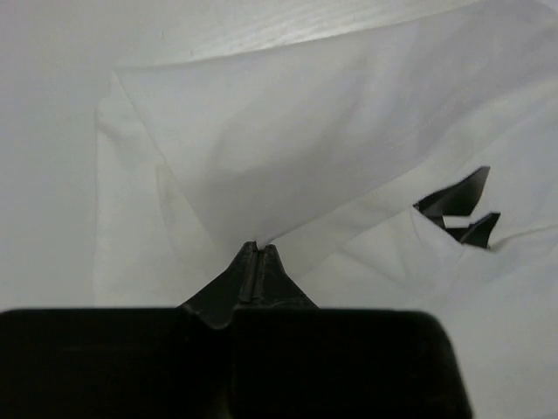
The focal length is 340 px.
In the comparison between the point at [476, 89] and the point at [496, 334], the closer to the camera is the point at [476, 89].
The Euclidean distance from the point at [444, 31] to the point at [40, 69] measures two hundred forty-five millimetres.
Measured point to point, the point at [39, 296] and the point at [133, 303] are sixty-seven millimetres apart.
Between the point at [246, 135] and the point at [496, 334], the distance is two hundred thirty millimetres.
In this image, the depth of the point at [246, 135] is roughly two hundred seventeen millimetres.
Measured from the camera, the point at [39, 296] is two hundred thirty-nine millimetres away.
